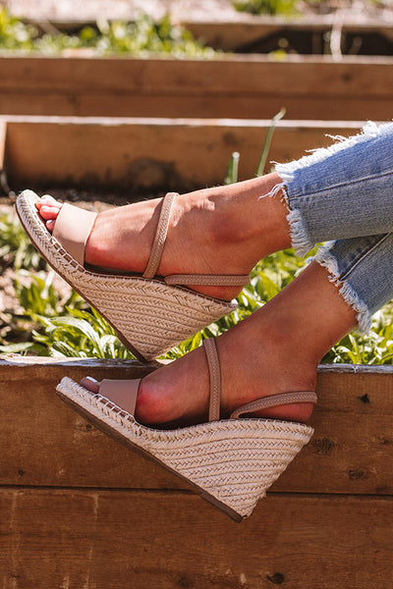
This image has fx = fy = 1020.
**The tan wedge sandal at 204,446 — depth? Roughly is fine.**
0.92 metres.

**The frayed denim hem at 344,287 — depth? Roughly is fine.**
0.92 metres.

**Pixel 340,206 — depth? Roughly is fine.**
0.89 metres.

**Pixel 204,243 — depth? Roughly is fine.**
0.94 metres.

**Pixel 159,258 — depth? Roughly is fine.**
0.95 metres.

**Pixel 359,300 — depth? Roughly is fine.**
0.92 metres.

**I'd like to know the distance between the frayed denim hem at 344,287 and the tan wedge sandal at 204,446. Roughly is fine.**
0.19 metres.

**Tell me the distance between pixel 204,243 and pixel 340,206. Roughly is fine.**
0.13 metres.

